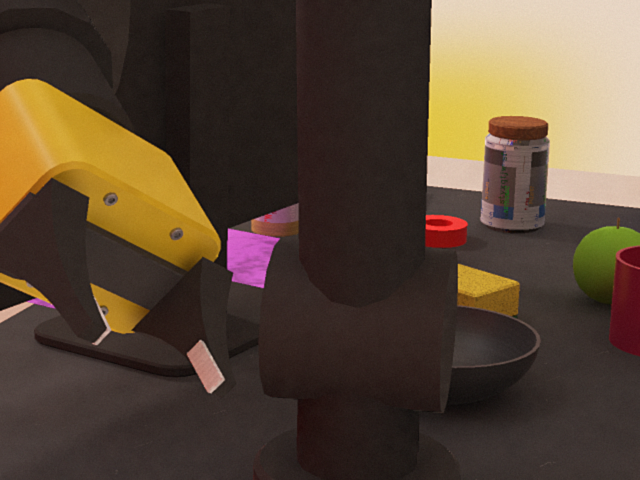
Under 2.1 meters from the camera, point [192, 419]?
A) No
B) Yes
B
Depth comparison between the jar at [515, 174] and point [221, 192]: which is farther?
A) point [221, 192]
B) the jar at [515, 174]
B
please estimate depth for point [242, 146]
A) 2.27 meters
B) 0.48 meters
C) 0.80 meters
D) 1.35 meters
D
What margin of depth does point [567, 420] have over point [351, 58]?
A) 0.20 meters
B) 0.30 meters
B
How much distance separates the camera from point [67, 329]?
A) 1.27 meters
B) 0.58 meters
A
